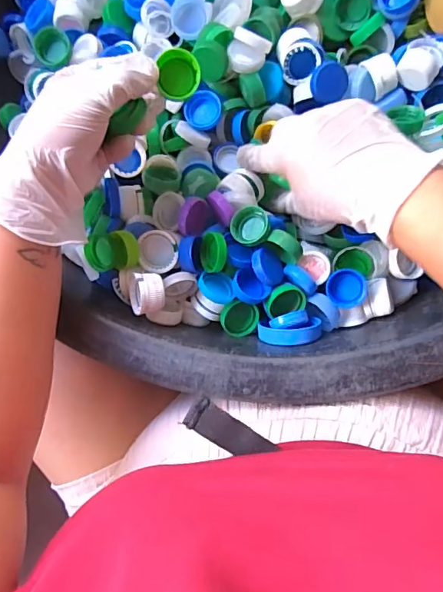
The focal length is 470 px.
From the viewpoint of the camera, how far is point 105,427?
40.8cm

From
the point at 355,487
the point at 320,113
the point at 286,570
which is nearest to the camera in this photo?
the point at 286,570

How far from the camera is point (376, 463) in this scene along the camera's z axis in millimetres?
252

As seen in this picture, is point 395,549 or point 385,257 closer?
point 395,549

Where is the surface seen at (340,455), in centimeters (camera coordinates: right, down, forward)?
(6.8, 9.2, 26.8)

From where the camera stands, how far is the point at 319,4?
405mm

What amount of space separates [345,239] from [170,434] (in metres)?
0.207

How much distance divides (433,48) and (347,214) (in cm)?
19.0

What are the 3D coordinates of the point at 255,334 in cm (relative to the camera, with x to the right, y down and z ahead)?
(2.8, 3.3, 38.7)

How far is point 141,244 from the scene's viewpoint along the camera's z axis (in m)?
0.373

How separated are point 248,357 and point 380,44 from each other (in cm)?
29.3

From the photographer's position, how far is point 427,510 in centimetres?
21.3

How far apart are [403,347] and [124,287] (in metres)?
0.214

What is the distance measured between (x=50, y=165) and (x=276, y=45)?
21.9cm

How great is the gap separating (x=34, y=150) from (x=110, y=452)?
0.261 m

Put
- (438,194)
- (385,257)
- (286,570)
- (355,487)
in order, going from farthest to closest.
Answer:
1. (385,257)
2. (438,194)
3. (355,487)
4. (286,570)

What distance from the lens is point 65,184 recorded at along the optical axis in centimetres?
30.7

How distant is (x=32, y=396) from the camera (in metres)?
0.304

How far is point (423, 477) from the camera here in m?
0.237

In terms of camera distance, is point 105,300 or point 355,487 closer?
point 355,487

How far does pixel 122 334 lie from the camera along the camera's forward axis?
0.343m

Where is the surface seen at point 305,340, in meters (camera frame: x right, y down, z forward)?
(0.065, 0.036, 0.367)

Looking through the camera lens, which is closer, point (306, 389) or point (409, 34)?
point (306, 389)
